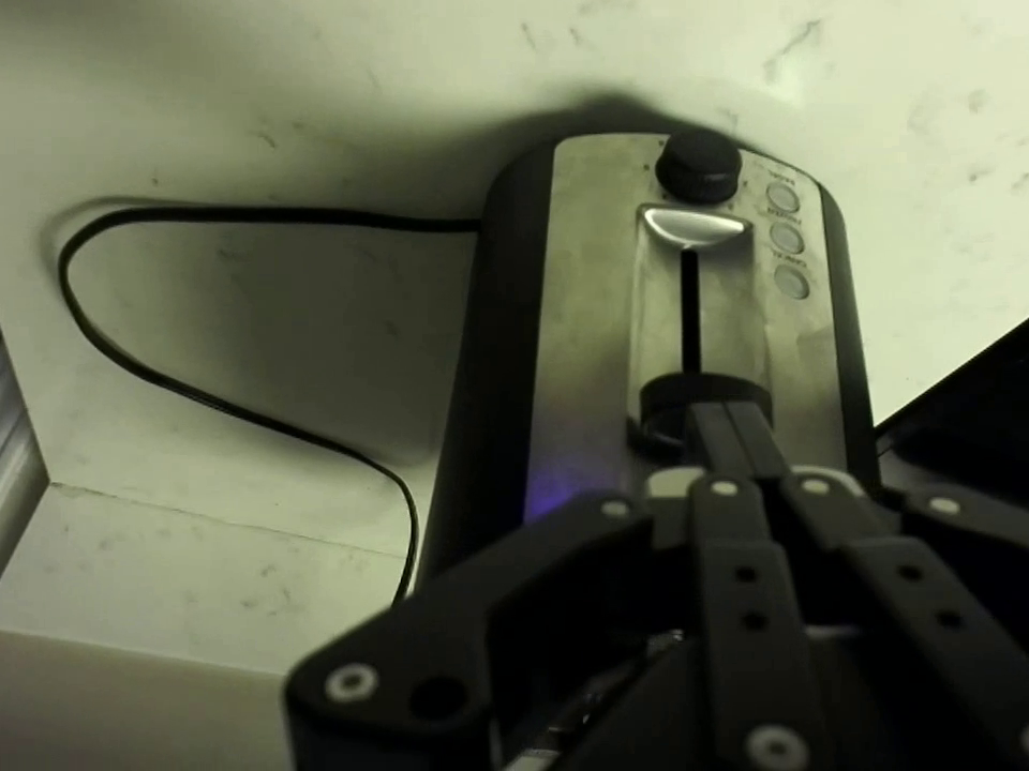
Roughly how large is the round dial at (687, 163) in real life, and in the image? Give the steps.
Actual span ≈ 2.8 cm
Edges: (659, 157), (738, 176)
Span in pixels = √((738 - 659)² + (176 - 157)²) = 81 px
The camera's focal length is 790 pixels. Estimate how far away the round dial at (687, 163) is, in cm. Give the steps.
Distance from the camera = focal length × actual span / span in pixels = 790 × 2.8 / 81 = 27.3 cm
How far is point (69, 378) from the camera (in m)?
0.488
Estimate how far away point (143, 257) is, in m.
0.392
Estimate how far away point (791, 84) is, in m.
0.290
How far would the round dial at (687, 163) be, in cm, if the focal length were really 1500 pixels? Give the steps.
Distance from the camera = focal length × actual span / span in pixels = 1500 × 2.8 / 81 = 51.9 cm
